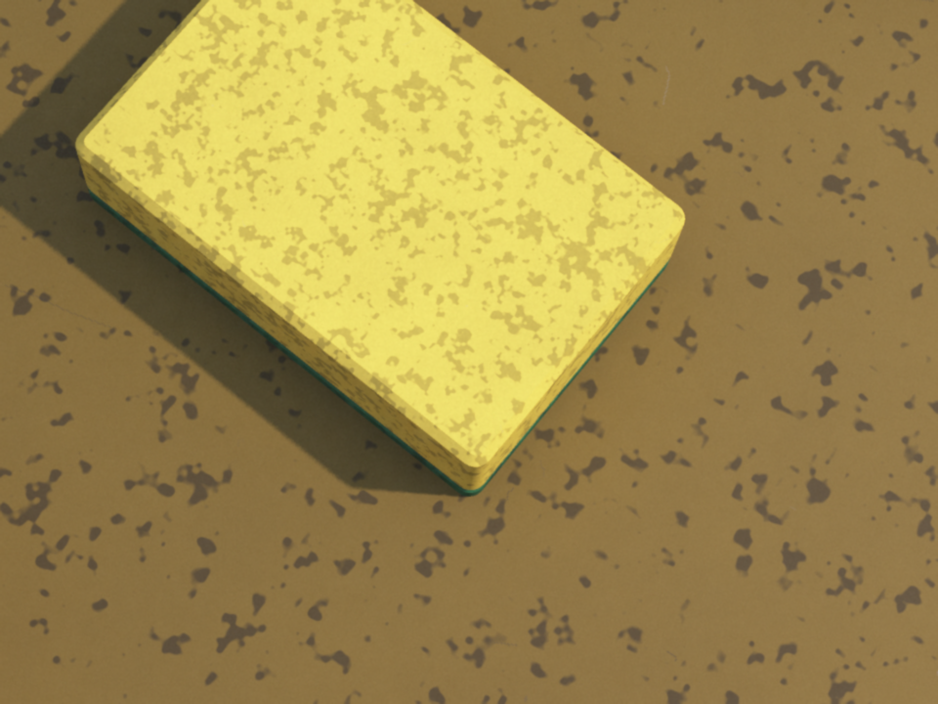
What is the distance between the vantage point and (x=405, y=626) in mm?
564

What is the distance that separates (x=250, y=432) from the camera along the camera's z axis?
574 millimetres

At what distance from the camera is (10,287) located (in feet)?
1.90

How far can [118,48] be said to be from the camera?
0.59m

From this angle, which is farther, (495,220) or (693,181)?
(693,181)

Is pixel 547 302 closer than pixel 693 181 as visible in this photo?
Yes

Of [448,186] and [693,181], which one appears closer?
[448,186]

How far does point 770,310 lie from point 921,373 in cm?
3.6

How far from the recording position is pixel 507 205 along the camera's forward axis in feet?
1.82

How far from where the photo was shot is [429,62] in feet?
1.85

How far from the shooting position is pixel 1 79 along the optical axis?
1.943 ft

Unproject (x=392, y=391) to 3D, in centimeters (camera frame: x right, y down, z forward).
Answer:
(-1.6, 0.8, 54.4)

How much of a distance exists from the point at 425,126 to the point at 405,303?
39 mm

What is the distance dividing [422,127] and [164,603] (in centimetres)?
11.6

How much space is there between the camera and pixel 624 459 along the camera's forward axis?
57.6cm

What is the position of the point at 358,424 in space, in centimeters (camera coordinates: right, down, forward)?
(-2.4, 1.6, 57.5)

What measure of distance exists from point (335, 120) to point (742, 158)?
0.10 metres

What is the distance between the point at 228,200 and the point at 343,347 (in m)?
0.04

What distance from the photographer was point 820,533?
0.57 metres

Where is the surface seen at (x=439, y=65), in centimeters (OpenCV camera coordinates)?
(-0.6, -6.1, 56.3)

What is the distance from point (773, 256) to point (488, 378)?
3.25 inches
